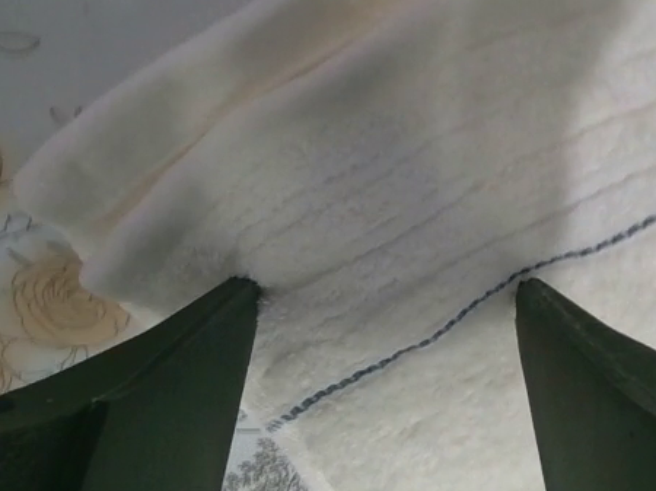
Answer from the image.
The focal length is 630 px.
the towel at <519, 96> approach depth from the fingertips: 2.7 centimetres.
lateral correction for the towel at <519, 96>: Right.
